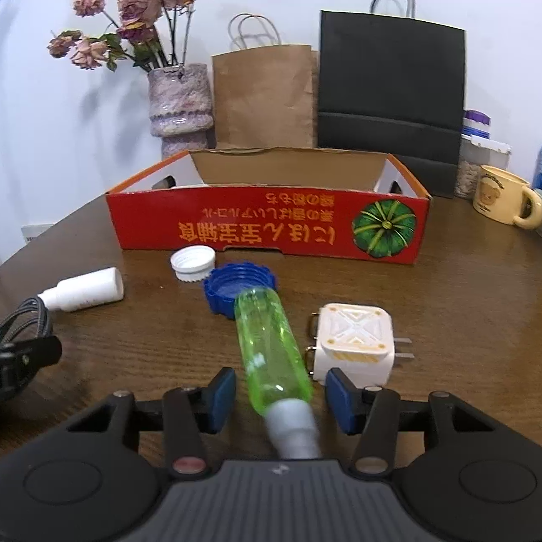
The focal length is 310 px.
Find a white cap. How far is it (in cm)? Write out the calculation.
Position in the image: (192, 262)
Edges: (171, 267), (215, 261)
Size in the image = √((215 - 171)² + (267 - 261)²) = 44 px
Physical size ≈ 3.9 cm
Depth = focal length · physical size / size in the image = 310 · 3.9 / 44 = 27.5 cm
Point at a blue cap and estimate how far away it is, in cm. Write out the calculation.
Position in the image: (225, 290)
Edges: (208, 304), (264, 266)
Size in the image = √((264 - 208)² + (304 - 266)²) = 68 px
Physical size ≈ 5.1 cm
Depth = focal length · physical size / size in the image = 310 · 5.1 / 68 = 23.2 cm
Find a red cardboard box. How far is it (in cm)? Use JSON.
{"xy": [269, 225], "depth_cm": 27.8}
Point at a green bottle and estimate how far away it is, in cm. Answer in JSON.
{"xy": [271, 350], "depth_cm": 14.0}
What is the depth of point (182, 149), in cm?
53.8
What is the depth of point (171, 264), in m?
0.260
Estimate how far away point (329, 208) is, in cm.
25.8
